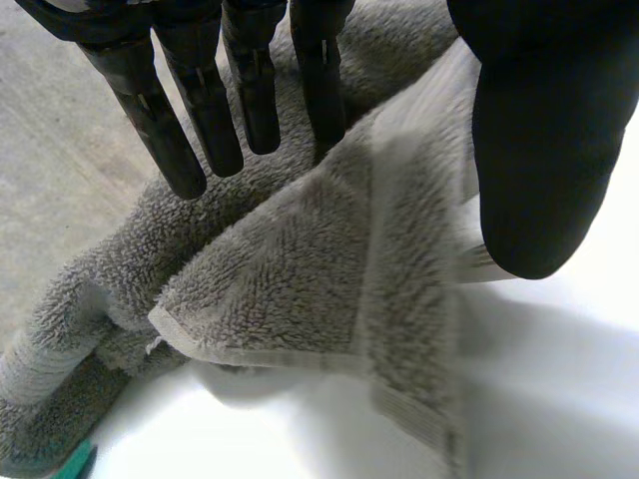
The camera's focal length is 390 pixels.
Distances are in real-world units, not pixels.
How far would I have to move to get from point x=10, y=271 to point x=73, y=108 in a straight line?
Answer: The straight-line distance between point x=10, y=271 and point x=73, y=108 is 245 millimetres.
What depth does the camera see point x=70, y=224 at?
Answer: Seen from the camera, point x=70, y=224 lies at a depth of 565 millimetres.
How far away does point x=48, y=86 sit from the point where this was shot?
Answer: Point x=48, y=86 lies at roughly 543 millimetres from the camera.
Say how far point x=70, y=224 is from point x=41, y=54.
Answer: From point x=70, y=224 to point x=41, y=54 it is 237 millimetres.
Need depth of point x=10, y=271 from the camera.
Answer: The z-distance from the camera to point x=10, y=271 is 526 millimetres.
